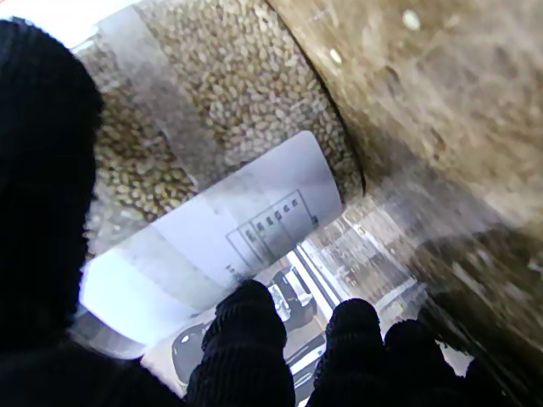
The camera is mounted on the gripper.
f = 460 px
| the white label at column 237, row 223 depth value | 4.1 inches. |
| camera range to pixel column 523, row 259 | 2.7 inches. |
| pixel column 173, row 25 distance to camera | 3.9 inches. |
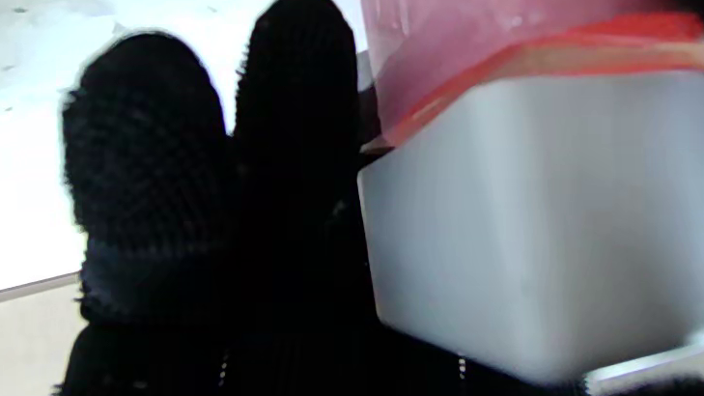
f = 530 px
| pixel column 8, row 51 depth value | 17.9 inches. |
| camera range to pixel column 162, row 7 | 20.2 inches. |
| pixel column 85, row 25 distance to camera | 18.9 inches. |
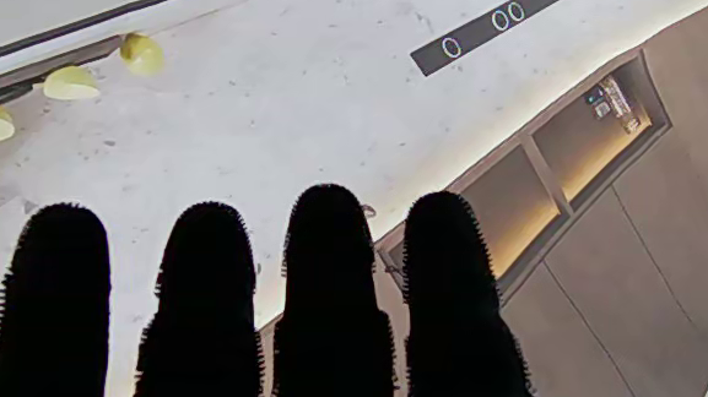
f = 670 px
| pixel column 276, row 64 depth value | 28.4 inches. |
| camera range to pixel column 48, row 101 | 23.4 inches. |
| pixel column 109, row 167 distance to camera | 24.0 inches. |
